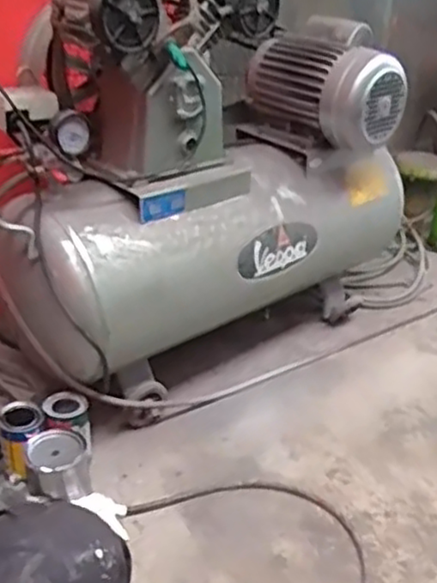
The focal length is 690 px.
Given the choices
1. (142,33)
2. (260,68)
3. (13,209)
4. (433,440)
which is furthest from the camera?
(260,68)

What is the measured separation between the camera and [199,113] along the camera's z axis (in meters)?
1.17

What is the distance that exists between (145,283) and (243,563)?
485 millimetres

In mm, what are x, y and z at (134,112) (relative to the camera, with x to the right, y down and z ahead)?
(-132, -283, 1141)

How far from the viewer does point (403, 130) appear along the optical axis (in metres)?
2.40

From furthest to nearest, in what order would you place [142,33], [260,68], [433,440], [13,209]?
[260,68] → [433,440] → [13,209] → [142,33]

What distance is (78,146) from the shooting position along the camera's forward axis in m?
1.07

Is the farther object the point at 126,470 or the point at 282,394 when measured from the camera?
the point at 282,394

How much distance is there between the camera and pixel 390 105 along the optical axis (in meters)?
1.33

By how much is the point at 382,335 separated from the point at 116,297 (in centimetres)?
72.4

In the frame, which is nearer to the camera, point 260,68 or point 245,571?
point 245,571

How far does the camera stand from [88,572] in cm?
45.9

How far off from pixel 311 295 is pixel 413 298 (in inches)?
12.13

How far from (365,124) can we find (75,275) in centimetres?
63.4

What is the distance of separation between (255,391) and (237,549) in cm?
40.3

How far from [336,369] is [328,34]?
68.3cm

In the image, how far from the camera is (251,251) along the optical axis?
127.9cm

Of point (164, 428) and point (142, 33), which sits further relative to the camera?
point (164, 428)

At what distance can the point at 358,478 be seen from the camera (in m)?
1.20

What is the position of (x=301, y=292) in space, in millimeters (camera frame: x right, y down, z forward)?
(198, 4, 1615)

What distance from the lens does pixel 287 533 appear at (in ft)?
3.53

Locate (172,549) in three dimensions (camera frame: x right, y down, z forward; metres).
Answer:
(-0.073, 0.416, 1.078)

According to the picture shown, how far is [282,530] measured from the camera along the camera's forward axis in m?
1.08
